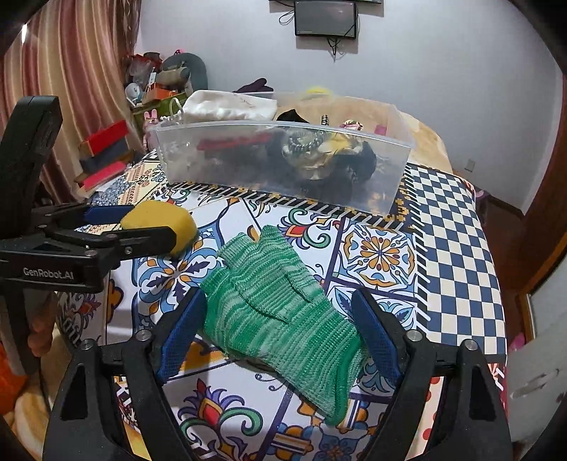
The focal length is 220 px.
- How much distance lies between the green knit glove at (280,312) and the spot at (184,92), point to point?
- about 1838 millimeters
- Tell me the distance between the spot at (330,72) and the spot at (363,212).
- about 1482 millimeters
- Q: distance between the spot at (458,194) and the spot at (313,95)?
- about 229 millimeters
